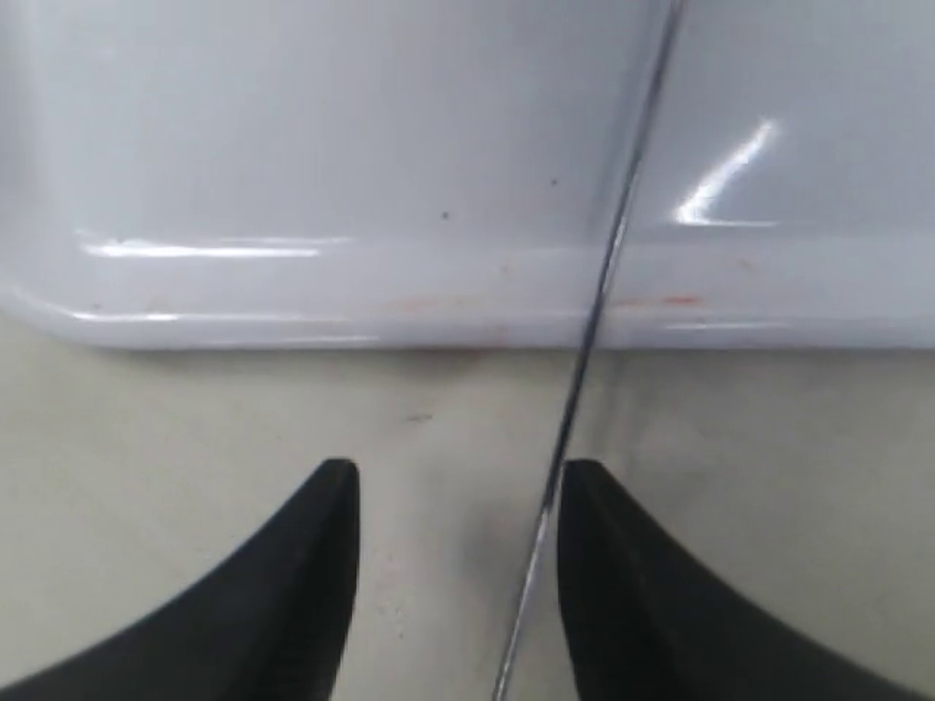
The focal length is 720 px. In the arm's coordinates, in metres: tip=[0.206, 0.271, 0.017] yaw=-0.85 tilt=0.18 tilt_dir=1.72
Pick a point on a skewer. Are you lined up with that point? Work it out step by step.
Skewer: pixel (583, 351)
Where the gripper would land: (480, 446)
Gap right in the image: about 0.019 m
Gap up in the image: about 0.022 m
Image right, in the arm's axes = (cos(yaw), sin(yaw)) = (cos(-0.85), sin(-0.85)) = (0.660, -0.751)
Image up, in the arm's axes = (-sin(yaw), cos(yaw)) = (0.751, 0.660)
Move = gap right * image right + gap up * image up = 0.019 * (0.660, -0.751) + 0.022 * (0.751, 0.660) = (0.029, 0.000) m
Goal = tip + move = (0.206, 0.271) + (0.029, 0.000) = (0.235, 0.271) m
Distance to move = sqrt(0.029^2 + 0.000^2) = 0.029 m
Lined up (within 0.02 m)? 0.029 >= 0.02, so no
